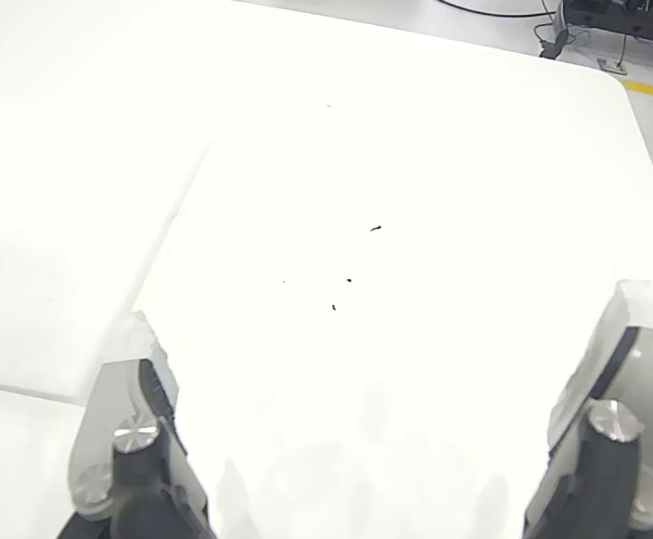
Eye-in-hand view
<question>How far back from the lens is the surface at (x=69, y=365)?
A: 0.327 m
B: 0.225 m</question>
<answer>B</answer>
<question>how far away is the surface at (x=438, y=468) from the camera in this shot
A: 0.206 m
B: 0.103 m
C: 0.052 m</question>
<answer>A</answer>
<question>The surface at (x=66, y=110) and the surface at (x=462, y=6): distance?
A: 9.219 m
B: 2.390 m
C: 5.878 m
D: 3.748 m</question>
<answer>B</answer>
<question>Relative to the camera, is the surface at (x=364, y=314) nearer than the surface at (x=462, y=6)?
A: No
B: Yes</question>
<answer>B</answer>
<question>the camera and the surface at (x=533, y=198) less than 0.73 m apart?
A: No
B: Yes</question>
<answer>B</answer>
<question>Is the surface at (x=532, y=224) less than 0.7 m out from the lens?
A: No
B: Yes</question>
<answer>B</answer>
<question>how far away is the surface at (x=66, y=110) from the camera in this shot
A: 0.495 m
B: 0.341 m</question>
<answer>B</answer>
